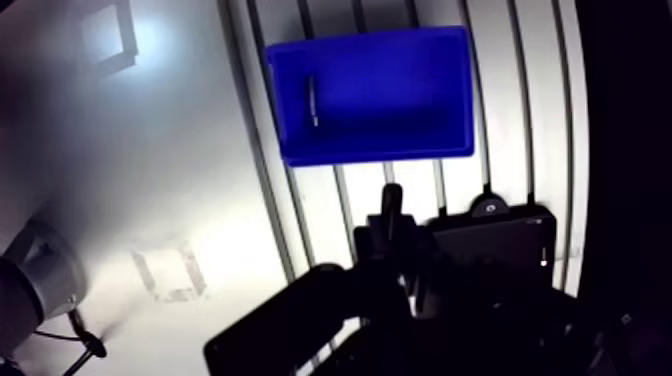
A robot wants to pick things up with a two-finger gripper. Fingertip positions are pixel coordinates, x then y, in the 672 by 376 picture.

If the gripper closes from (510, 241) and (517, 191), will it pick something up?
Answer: Yes

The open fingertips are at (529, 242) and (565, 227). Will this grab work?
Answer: Yes

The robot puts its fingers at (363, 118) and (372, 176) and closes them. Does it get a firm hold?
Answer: Yes

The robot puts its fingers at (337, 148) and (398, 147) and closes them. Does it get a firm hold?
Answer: No

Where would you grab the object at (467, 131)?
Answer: [[354, 13], [370, 68]]

